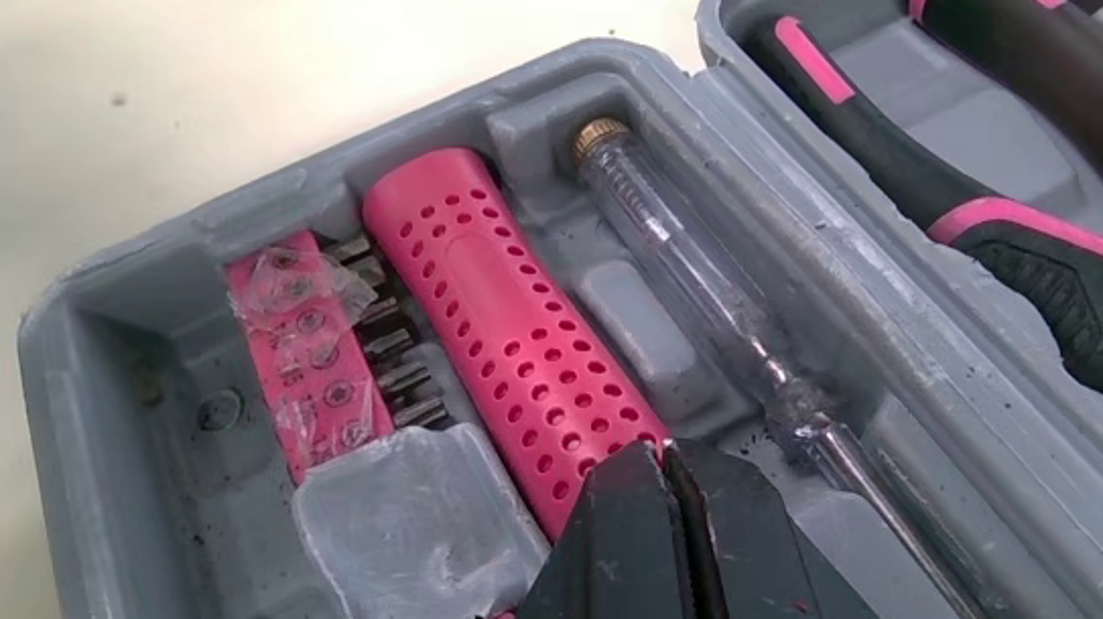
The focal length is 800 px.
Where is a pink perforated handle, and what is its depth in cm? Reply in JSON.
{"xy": [557, 402], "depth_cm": 11.2}
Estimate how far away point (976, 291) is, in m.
0.108
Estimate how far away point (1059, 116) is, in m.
0.133
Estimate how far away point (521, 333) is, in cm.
11.8
